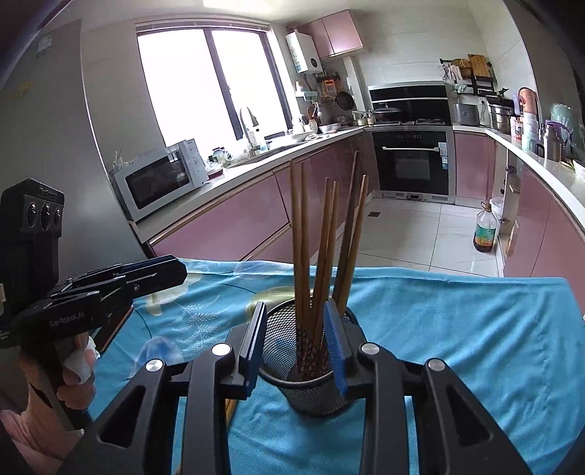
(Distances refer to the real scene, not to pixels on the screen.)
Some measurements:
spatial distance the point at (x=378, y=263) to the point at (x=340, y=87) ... 2.21 metres
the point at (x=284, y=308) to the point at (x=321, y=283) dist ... 0.04 metres
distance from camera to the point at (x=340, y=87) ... 2.15 metres
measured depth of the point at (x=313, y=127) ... 2.02 metres
